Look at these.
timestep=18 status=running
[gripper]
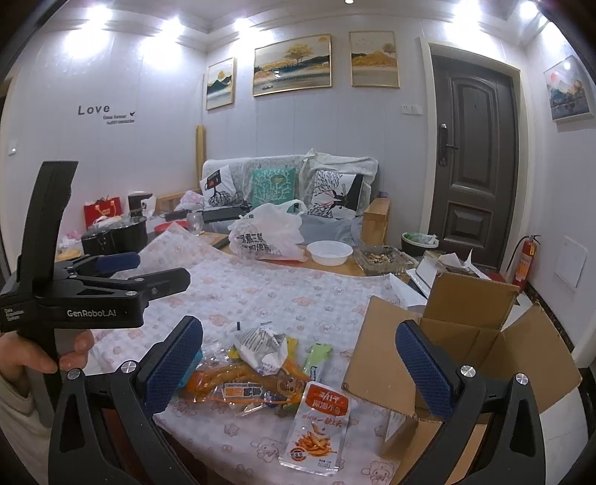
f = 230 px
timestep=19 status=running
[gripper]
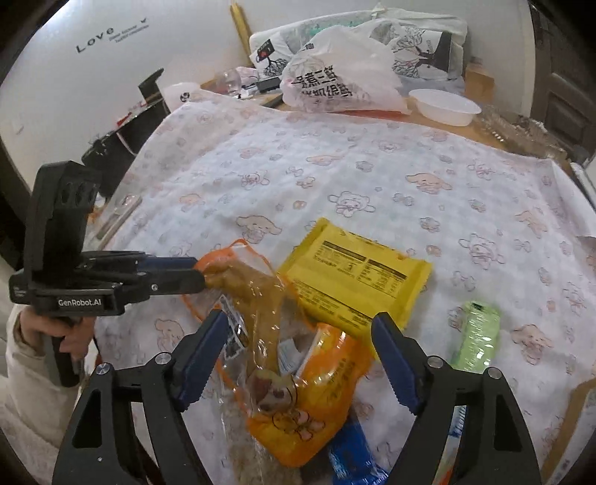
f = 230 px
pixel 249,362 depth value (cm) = 11.7
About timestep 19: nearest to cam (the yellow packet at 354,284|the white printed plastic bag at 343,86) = yellow packet
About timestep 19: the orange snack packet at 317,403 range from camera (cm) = 9.7
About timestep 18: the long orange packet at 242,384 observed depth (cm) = 26.5
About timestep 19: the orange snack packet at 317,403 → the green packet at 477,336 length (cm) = 10.7
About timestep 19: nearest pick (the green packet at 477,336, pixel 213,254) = green packet at 477,336
